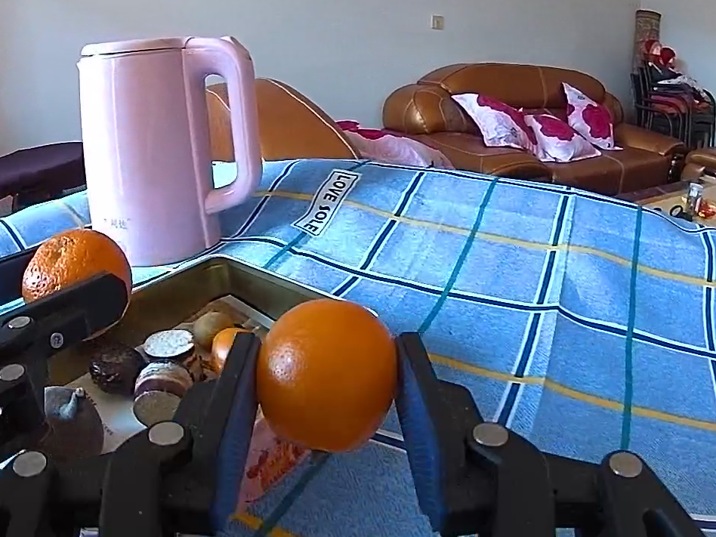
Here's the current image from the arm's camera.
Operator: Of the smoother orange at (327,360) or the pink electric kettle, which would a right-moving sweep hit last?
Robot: the smoother orange
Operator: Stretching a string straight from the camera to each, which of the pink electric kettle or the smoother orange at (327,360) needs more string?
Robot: the pink electric kettle
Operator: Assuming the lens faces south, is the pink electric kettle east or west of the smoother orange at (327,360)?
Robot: east
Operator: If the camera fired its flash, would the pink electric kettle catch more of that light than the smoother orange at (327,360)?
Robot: no
